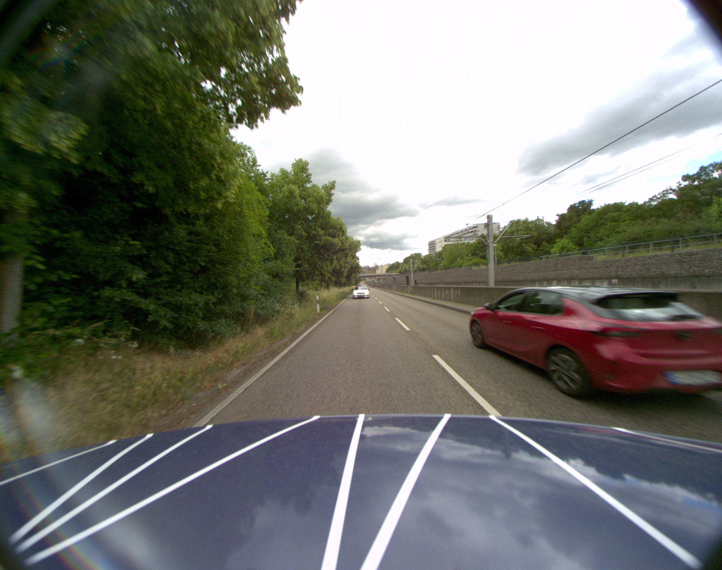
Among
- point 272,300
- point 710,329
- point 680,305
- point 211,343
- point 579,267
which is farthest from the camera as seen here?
point 579,267

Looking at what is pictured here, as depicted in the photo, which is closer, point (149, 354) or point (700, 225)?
point (149, 354)

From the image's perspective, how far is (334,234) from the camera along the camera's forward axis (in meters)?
17.1

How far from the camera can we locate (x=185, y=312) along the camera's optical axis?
5209 mm

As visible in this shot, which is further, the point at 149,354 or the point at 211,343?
the point at 211,343

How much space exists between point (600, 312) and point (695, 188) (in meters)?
50.7

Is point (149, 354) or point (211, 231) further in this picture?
point (211, 231)

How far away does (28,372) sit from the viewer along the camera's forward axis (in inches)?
119

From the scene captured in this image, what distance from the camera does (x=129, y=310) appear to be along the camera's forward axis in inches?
198

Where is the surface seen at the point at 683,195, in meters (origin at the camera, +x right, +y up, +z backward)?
(42.63, 12.24, -33.69)

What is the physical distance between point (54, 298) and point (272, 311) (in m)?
4.82

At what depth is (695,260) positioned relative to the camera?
11.6m

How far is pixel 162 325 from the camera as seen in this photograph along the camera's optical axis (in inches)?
196

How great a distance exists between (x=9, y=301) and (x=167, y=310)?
2134mm

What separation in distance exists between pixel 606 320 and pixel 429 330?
5.91 m

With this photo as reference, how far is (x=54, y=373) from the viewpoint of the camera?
3.45 m

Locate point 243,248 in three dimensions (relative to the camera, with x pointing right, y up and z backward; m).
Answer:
(-2.80, 0.93, -5.95)

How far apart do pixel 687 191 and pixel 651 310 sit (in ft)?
166

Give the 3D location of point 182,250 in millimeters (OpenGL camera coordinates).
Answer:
(-3612, 738, -5078)

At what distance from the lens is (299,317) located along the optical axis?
39.0ft

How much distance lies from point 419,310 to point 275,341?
9262 mm

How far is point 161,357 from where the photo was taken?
5284 millimetres

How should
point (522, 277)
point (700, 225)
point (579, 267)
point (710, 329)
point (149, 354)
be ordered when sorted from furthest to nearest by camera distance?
point (700, 225) → point (522, 277) → point (579, 267) → point (149, 354) → point (710, 329)
